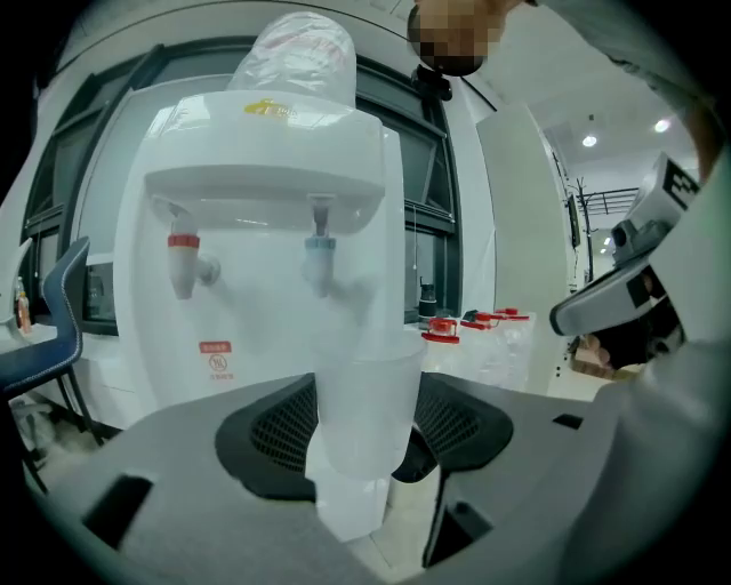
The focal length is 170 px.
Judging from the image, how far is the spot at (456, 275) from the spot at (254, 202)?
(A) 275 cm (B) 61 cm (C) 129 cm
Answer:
C
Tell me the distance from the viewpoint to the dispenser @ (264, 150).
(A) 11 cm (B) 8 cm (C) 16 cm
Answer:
A
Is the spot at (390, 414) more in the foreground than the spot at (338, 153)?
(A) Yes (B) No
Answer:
A
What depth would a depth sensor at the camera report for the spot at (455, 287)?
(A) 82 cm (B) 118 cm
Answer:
B
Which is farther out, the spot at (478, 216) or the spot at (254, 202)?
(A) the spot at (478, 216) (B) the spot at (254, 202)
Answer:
A
